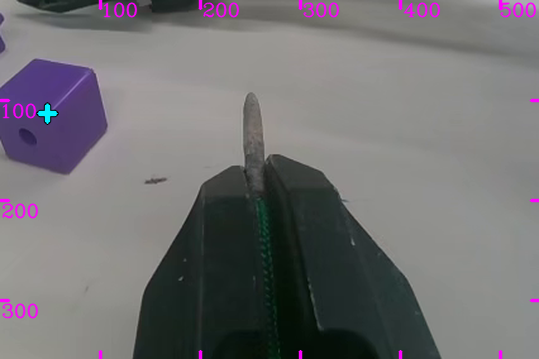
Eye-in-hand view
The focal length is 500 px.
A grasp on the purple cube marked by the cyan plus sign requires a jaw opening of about 1.8 inches.
